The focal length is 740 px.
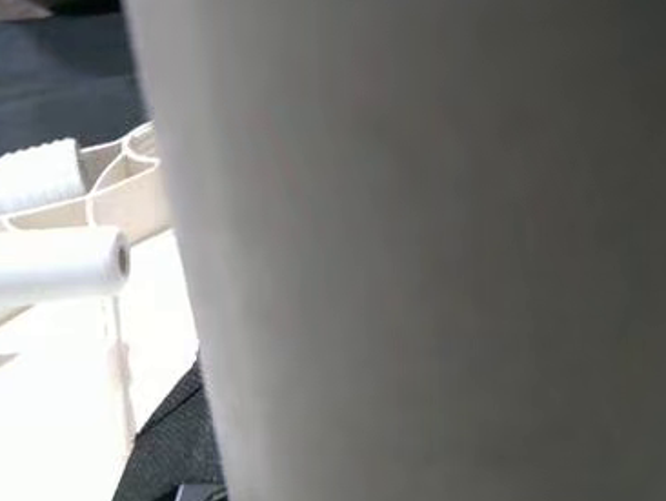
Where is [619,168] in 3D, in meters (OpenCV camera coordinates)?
(0.018, -0.005, 0.044)

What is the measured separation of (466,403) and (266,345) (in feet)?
0.052

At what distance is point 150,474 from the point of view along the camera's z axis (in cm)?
7.0

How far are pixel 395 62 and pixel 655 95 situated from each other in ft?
0.052

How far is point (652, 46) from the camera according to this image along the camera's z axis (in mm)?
41

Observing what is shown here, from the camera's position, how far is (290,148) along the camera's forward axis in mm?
48

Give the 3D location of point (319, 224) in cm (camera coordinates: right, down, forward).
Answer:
(-0.1, -0.2, 5.0)

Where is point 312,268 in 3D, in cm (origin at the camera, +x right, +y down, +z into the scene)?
(-0.1, 0.1, 5.2)

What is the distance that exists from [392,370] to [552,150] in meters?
0.020

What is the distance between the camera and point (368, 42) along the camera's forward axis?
43mm

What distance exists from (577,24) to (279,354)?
3.3cm

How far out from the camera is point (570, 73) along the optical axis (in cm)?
4.2

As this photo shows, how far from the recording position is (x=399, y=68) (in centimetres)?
4.3

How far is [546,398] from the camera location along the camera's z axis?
0.052 meters

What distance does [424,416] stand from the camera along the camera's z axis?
55mm

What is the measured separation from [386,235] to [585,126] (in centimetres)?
1.5

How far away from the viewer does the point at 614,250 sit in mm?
46
